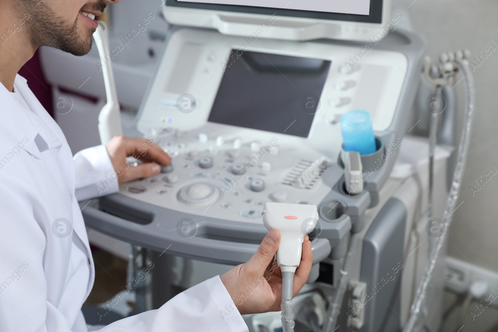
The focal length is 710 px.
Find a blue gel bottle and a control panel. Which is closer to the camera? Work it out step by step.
Blue gel bottle: pixel (358, 132), depth ~ 123.7 cm
Control panel: pixel (255, 120), depth ~ 139.1 cm
Compare the depths: 123.7 < 139.1
Closer: blue gel bottle
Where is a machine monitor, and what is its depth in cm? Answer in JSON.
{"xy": [270, 92], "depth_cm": 138.7}
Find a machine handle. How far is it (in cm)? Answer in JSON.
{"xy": [185, 244], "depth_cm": 112.7}
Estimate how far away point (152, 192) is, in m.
1.253
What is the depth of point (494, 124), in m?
1.601
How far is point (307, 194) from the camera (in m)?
1.206
